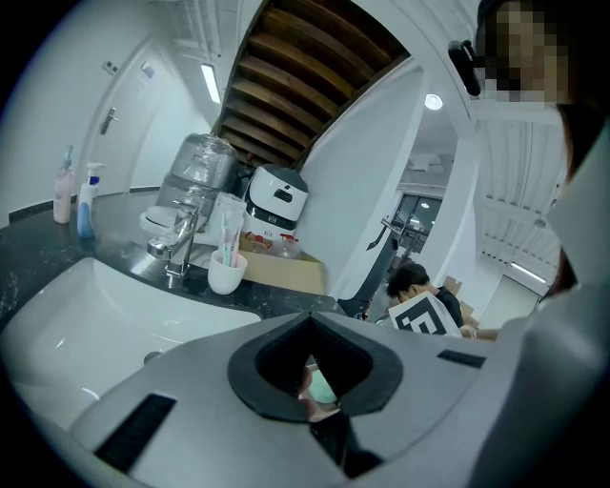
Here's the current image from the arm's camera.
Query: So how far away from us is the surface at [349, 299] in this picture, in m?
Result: 1.245 meters
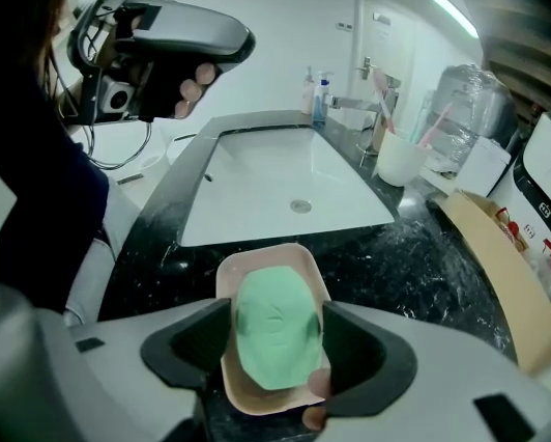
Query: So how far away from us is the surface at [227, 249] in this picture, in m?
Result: 0.161 meters
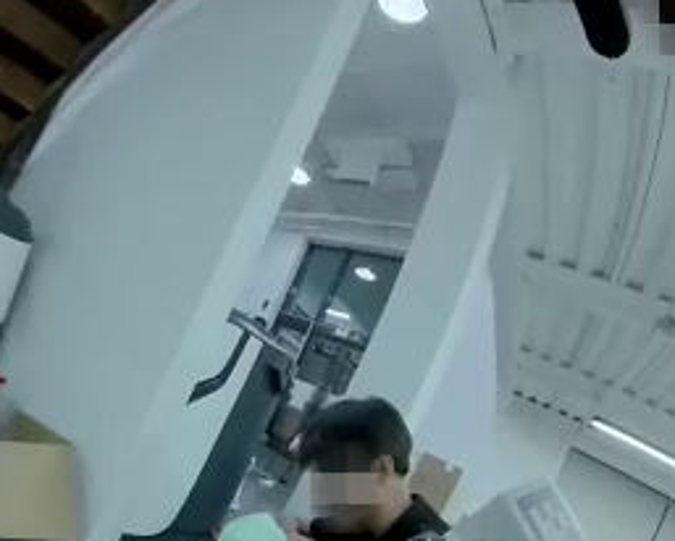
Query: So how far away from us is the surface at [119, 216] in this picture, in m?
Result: 1.043 meters
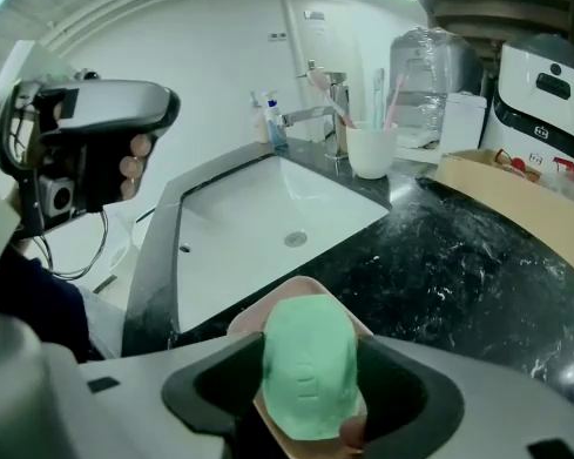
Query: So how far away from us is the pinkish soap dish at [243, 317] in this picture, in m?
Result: 0.130 meters
